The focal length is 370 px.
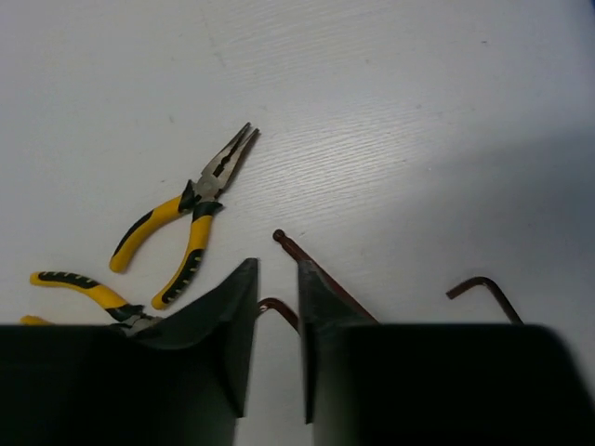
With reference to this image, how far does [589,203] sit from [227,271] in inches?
10.96

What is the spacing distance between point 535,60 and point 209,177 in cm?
26.5

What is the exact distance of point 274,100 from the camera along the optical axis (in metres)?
0.294

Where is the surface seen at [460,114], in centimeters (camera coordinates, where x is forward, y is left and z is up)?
(27.9, -13.1, 8.6)

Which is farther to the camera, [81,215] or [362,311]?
[81,215]

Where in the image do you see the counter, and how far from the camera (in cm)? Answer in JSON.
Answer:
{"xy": [418, 111], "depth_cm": 28.2}

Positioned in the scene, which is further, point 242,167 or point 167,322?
point 242,167

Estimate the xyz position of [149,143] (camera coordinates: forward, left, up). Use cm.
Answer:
(30.4, 11.8, 6.9)

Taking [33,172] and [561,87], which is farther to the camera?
[33,172]

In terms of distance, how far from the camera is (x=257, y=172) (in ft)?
0.963

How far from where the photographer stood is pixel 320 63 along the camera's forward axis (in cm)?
29.2

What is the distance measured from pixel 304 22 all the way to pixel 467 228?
0.682 ft

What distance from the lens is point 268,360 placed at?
0.938 feet

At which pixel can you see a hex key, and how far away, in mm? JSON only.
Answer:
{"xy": [287, 244], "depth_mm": 280}

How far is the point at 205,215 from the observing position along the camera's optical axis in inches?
11.22

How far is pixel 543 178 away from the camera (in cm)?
27.1

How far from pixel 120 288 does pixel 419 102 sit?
283 mm

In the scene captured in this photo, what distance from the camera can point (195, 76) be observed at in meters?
0.302

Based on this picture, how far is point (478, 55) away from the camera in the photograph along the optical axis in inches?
11.00
